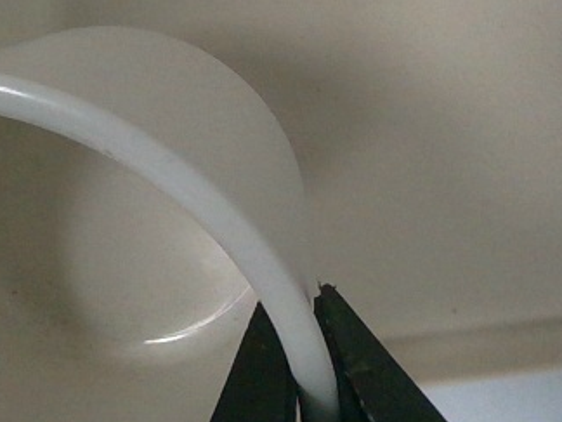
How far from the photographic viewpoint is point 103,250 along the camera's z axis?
178mm

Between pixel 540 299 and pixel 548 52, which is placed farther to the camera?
pixel 540 299

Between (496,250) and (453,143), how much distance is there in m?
0.042

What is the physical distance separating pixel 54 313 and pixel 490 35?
0.503 ft

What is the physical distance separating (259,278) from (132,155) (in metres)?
0.020

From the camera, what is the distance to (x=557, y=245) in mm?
245

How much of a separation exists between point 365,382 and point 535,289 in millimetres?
187

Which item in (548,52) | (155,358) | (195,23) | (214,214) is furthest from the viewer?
(548,52)

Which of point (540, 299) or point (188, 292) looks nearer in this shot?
point (188, 292)

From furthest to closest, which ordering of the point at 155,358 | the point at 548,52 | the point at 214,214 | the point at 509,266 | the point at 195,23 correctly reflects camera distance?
the point at 509,266
the point at 548,52
the point at 195,23
the point at 155,358
the point at 214,214

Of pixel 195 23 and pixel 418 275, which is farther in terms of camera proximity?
pixel 418 275

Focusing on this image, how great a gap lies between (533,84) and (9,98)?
0.192 metres

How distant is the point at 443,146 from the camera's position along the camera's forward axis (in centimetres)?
22.7

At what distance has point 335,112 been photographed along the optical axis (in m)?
0.216

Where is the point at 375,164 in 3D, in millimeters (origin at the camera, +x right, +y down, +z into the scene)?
(30, -15, 224)

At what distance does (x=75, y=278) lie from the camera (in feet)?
0.580

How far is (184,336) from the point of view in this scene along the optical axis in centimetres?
18.1

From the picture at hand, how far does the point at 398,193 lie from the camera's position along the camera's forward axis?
229mm

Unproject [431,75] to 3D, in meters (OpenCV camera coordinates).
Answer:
(0.047, -0.043, 0.218)

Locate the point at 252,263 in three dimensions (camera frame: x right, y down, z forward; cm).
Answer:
(-0.3, 0.6, 7.8)

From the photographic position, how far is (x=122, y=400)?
162 millimetres

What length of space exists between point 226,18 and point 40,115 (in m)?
0.139

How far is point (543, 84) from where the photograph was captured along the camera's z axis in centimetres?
22.6
